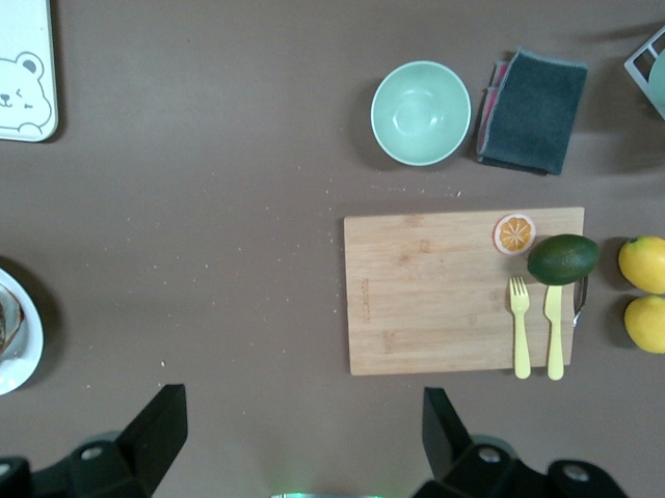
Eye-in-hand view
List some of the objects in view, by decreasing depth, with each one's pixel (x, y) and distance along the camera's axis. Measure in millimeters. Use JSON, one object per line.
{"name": "white plate", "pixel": [20, 360], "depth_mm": 581}
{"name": "wooden cutting board", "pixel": [427, 293], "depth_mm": 567}
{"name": "yellow knife", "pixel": [553, 300], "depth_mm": 563}
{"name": "bread slice", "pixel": [11, 314], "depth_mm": 561}
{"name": "yellow fork", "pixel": [519, 292], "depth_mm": 555}
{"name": "orange slice", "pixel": [513, 234], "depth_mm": 542}
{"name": "white bear tray", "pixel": [28, 105], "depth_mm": 523}
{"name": "yellow lemon", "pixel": [641, 259], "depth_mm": 520}
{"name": "mint green bowl", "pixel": [421, 112], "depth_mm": 515}
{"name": "dark green cloth", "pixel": [530, 121], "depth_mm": 508}
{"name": "green avocado", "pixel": [559, 259], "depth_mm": 493}

